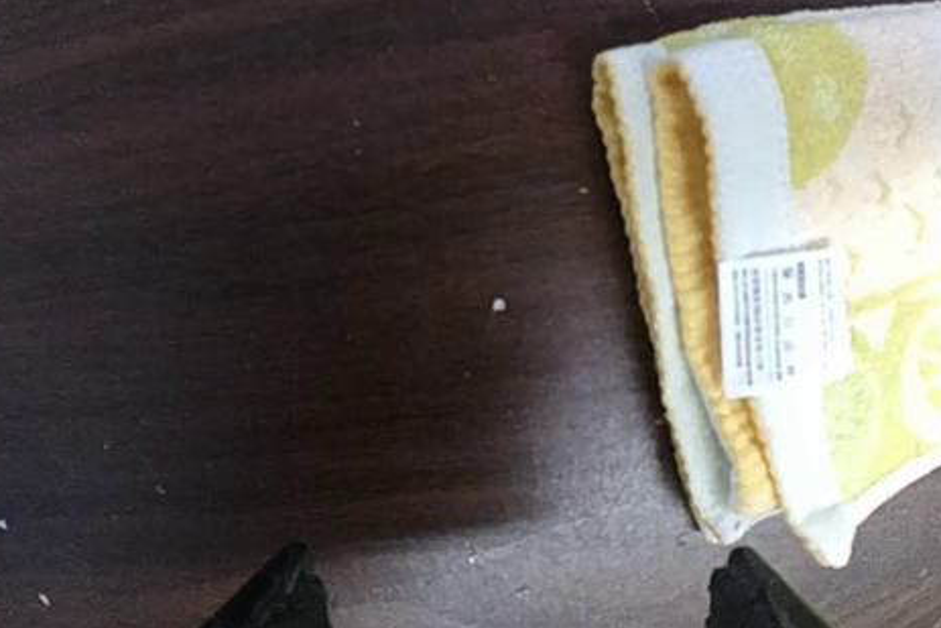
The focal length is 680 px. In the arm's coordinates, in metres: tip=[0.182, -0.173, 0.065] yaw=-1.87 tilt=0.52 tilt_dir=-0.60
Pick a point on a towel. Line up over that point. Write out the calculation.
Towel: at (937, 159)
Going straight down, the gripper lands at: (475, 478)
Error right in the picture ≈ 0.117 m
Error up in the picture ≈ 0.077 m
Picture right, in the arm's axes = (cos(yaw), sin(yaw)) = (cos(-1.87), sin(-1.87)) = (-0.295, -0.956)
Picture up, in the arm's axes = (-sin(yaw), cos(yaw)) = (0.956, -0.295)
Move = error right × picture right + error up × picture up = 0.117 × (-0.295, -0.956) + 0.077 × (0.956, -0.295) = (0.039, -0.135) m
New position = tip + move = (0.182, -0.173) + (0.039, -0.135) = (0.221, -0.308) m
Distance to move = √(0.039² + (-0.135)²) = 0.141 m
Lined up before moving (within 0.02 m)? 0.141 ≥ 0.02, so no
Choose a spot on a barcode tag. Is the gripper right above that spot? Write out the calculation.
Barcode tag: at (785, 328)
Going straight down, the gripper lands at: (475, 478)
Error right in the picture ≈ 0.065 m
Error up in the picture ≈ 0.036 m
Picture right, in the arm's axes = (cos(yaw), sin(yaw)) = (cos(-1.87), sin(-1.87)) = (-0.295, -0.956)
Picture up, in the arm's axes = (-sin(yaw), cos(yaw)) = (0.956, -0.295)
Move = error right × picture right + error up × picture up = 0.065 × (-0.295, -0.956) + 0.036 × (0.956, -0.295) = (0.015, -0.073) m
New position = tip + move = (0.182, -0.173) + (0.015, -0.073) = (0.197, -0.246) m
Distance to move = √(0.015² + (-0.073)²) = 0.075 m
Lined up (within 0.02 m)? 0.075 ≥ 0.02, so no
